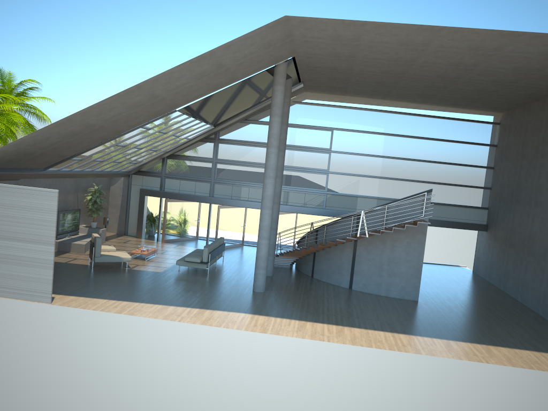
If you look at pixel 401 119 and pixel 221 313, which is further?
pixel 401 119

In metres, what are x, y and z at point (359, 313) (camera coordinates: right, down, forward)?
(2.39, 3.01, 13.27)

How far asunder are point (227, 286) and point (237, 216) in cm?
734

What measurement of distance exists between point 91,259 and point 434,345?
1082 cm

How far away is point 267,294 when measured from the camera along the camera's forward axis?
14.3 meters

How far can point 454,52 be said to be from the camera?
39.0ft

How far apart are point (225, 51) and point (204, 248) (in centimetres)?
711

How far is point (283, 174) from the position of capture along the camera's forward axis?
2050cm

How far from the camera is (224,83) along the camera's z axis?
13.7m

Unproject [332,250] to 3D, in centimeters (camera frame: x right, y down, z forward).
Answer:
(203, 157, 1646)

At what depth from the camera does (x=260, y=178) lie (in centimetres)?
2063

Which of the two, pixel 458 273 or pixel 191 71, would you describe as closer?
pixel 191 71

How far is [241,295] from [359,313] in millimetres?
3424

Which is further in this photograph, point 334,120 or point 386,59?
point 334,120

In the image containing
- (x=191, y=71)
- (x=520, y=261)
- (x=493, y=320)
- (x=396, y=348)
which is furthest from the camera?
(x=520, y=261)

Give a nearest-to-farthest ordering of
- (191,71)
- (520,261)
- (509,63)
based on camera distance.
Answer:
(191,71)
(509,63)
(520,261)

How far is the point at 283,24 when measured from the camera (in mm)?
10880

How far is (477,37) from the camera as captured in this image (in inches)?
415

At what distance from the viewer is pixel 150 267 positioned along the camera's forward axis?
53.4 ft

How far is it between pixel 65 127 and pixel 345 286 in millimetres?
9927

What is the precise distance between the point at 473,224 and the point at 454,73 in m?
8.73

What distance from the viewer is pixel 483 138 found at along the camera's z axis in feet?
67.7

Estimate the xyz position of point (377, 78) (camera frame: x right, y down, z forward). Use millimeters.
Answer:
(3467, -4260, 15973)
